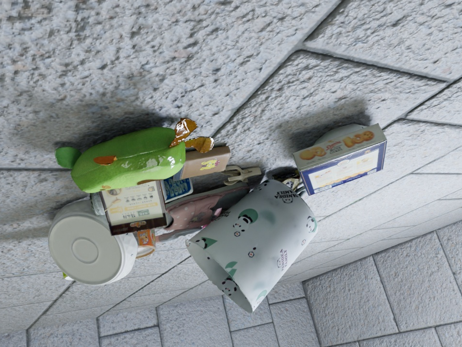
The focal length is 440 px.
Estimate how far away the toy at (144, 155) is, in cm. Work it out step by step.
Endpoints: (71, 176), (213, 140)
Actual size: about 24.0 cm
Size in pixels = sqrt((213 - 71)^2 + (176 - 140)^2) = 146 px
Depth = focal length * actual size / size in pixels = 440 * 24.0 / 146 = 72.3 cm
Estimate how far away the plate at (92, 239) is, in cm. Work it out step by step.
Endpoints: (54, 217), (127, 274)
Actual size: about 20.2 cm
Size in pixels = sqrt((127 - 54)^2 + (274 - 217)^2) = 93 px
Depth = focal length * actual size / size in pixels = 440 * 20.2 / 93 = 95.6 cm
